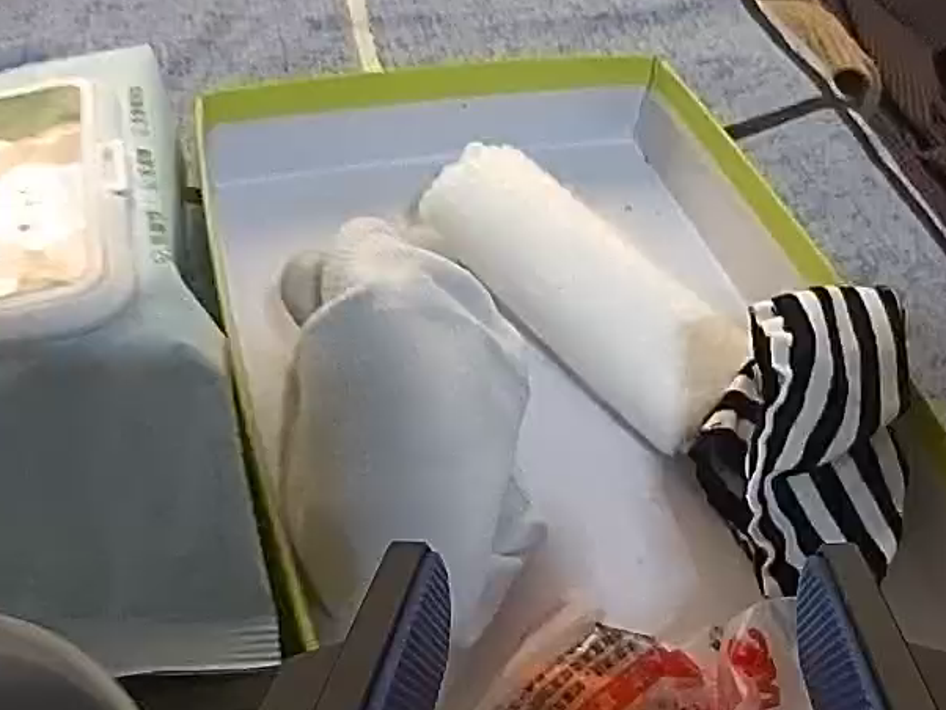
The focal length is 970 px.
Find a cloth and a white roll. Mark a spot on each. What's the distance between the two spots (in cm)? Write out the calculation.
Cloth: pixel (403, 417), depth ≈ 18.1 cm
White roll: pixel (575, 291), depth ≈ 24.6 cm
Offset across the image ≈ 4.0 cm
Depth offset = 24.6 - 18.1 = 6.5 cm
Distance = sqrt(offset across the image^2 + depth offset^2) = sqrt(4.0^2 + 6.5^2) = 7.6 cm
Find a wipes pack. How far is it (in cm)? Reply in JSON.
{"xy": [25, 338], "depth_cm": 14.2}
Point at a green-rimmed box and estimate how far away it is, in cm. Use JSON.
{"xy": [935, 558], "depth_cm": 22.8}
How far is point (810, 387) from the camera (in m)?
0.20
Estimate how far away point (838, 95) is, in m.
0.36
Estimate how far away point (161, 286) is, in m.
0.16
